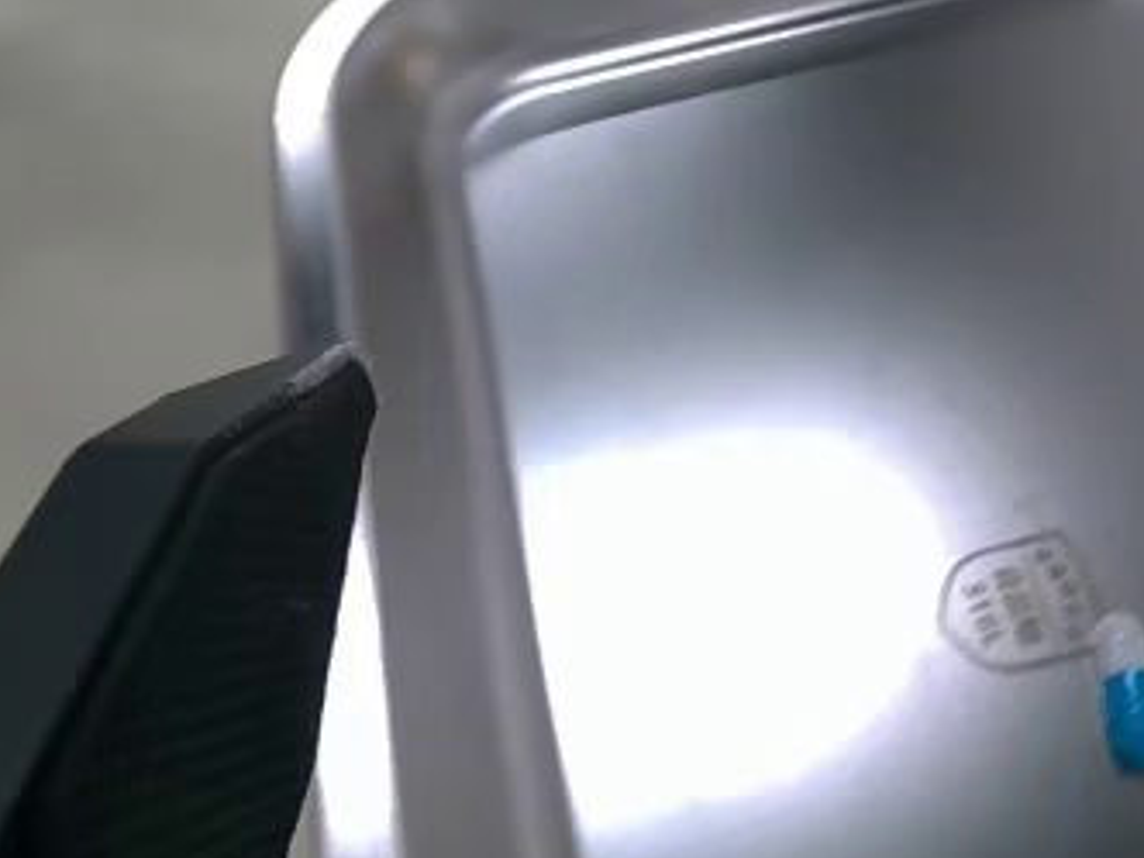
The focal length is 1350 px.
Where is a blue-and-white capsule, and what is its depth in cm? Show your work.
Location: (1131, 694)
Edge pixels: (1122, 616), (1143, 773)
Apparent size = √((1143 - 1122)² + (773 - 616)²) = 158 px
Real size ≈ 2.3 cm
Distance from the camera = focal length · real size / apparent size = 1350 · 2.3 / 158 = 19.7 cm
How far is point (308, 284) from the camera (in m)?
0.220
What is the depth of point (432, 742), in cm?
18.0
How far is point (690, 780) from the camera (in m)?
0.193
